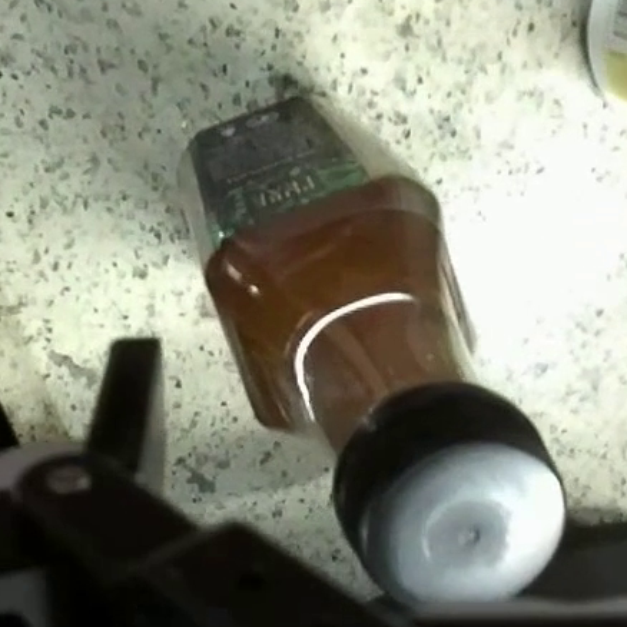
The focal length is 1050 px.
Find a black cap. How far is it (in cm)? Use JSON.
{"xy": [445, 475], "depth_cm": 18.5}
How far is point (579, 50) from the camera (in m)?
0.385
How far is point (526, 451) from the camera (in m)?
0.188
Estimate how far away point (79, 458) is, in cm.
11.9
